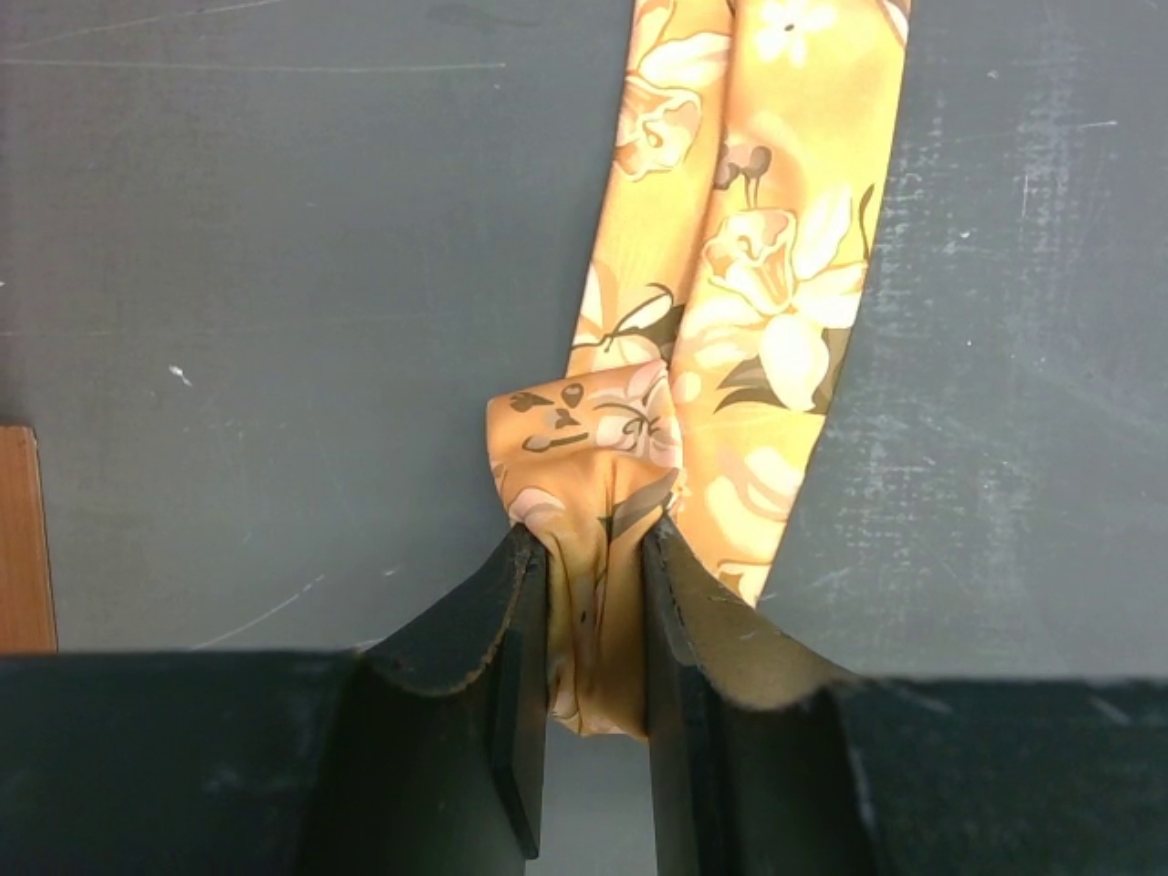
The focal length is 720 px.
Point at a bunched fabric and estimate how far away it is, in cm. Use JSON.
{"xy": [603, 458], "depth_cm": 13.3}
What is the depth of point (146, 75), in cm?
16.6
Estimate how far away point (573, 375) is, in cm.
15.2
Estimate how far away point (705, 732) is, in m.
0.070
